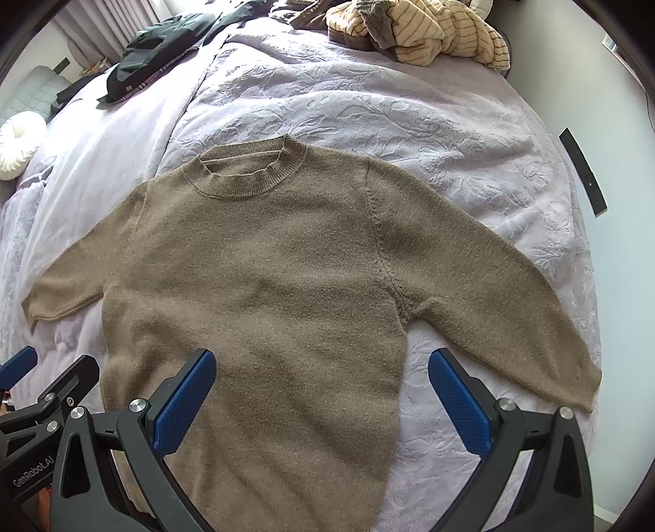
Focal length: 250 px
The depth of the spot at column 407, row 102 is 28.6 centimeters.
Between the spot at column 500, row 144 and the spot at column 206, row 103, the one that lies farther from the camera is the spot at column 206, row 103.
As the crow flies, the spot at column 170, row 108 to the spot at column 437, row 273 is 56.7 centimeters.
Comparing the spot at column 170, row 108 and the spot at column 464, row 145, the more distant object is the spot at column 170, row 108.
